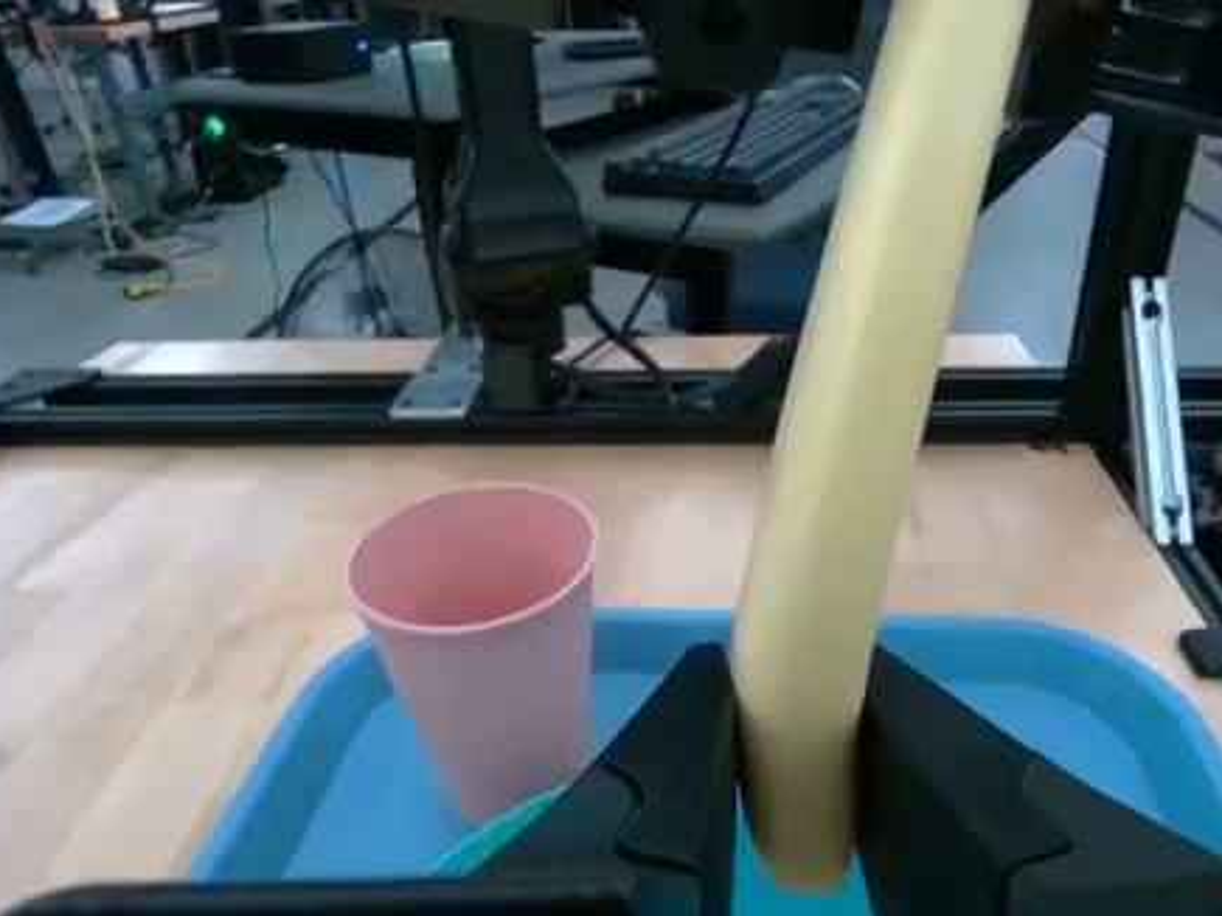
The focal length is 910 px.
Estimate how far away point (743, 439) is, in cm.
57.3
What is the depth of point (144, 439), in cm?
59.5
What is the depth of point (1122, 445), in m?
0.54
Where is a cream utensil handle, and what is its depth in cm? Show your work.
Location: (905, 209)
Edges: (781, 417), (918, 446)
Apparent size = √((918 - 781)² + (446 - 417)²) = 140 px
Physical size ≈ 1.3 cm
Distance = focal length × physical size / apparent size = 910 × 1.3 / 140 = 8.4 cm
